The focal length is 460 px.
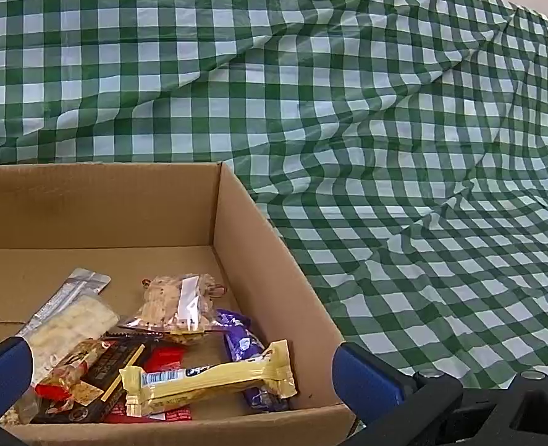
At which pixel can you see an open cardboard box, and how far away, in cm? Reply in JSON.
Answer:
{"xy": [261, 246], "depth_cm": 39.3}

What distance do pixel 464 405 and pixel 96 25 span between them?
73.4cm

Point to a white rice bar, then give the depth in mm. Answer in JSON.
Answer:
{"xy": [69, 326], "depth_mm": 336}

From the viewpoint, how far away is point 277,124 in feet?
2.510

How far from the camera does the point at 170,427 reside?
193mm

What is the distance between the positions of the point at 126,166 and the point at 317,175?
1.204ft

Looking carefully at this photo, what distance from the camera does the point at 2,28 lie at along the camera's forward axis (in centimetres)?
59.5

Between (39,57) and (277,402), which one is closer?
(277,402)

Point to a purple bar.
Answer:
(244, 346)

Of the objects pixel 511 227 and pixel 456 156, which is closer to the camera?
pixel 511 227

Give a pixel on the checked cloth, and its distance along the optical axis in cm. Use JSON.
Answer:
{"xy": [434, 190], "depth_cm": 84.7}

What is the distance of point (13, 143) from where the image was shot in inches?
24.24

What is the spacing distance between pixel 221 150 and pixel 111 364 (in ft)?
1.591

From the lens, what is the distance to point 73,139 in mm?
664

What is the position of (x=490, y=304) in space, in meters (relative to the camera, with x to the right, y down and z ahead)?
(0.298, 0.105, 0.571)

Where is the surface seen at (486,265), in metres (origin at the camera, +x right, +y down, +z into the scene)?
(0.334, 0.062, 0.663)

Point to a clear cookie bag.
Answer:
(180, 303)

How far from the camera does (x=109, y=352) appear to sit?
0.324 m

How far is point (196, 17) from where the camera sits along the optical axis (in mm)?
698

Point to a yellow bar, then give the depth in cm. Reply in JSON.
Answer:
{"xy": [211, 377], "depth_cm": 29.6}

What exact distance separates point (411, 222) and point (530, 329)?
281 mm

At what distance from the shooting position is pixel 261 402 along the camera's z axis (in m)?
0.311

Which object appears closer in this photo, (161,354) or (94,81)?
(161,354)
